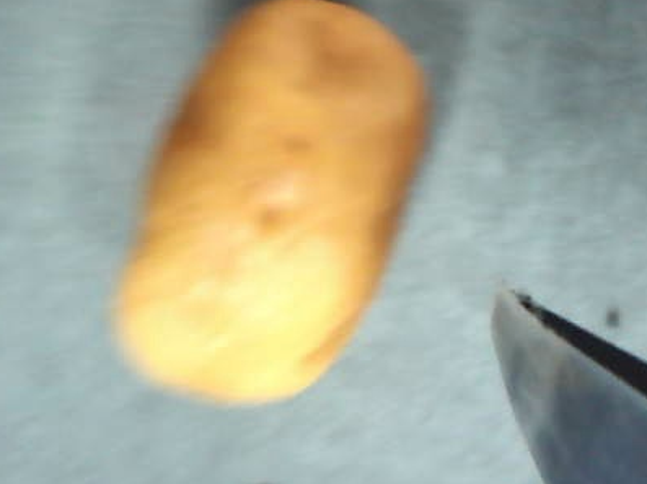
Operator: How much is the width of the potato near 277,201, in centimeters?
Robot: approximately 5.7 centimeters
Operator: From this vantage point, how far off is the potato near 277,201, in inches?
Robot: approximately 5.8 inches
